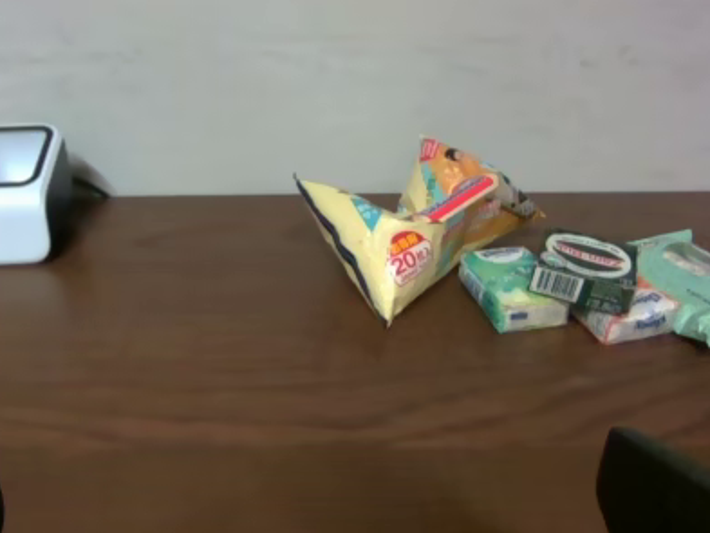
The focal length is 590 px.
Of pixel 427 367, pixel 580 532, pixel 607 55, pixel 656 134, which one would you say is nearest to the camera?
pixel 580 532

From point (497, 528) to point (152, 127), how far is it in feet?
1.51

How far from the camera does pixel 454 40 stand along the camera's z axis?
546 mm

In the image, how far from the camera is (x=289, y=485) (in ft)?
0.97

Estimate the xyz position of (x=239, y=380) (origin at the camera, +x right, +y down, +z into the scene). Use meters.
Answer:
(-0.073, 0.072, 0.363)

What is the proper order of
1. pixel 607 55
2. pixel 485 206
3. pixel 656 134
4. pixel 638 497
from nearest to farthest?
1. pixel 638 497
2. pixel 485 206
3. pixel 607 55
4. pixel 656 134

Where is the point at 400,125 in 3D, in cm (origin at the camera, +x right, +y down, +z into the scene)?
(4.2, -13.6, 57.9)

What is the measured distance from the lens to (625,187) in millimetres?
638

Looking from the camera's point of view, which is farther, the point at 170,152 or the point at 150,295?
the point at 170,152

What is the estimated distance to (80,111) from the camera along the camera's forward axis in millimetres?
541

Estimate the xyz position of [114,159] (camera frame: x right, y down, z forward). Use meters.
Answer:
(-0.242, -0.108, 0.568)

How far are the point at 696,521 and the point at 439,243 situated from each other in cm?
37.1

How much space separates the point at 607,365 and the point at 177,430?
275 mm

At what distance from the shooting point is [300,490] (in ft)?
0.97

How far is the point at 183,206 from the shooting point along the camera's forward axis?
22.93 inches

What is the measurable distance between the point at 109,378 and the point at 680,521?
342 millimetres

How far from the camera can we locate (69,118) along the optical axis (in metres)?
0.54

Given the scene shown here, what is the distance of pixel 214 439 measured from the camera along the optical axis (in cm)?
31.9

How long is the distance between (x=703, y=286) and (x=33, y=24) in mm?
578

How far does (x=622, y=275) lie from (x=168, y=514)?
0.32 meters

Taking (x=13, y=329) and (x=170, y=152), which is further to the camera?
(x=170, y=152)

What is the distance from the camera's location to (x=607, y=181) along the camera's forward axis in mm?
633

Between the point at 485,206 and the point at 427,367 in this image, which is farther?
the point at 485,206
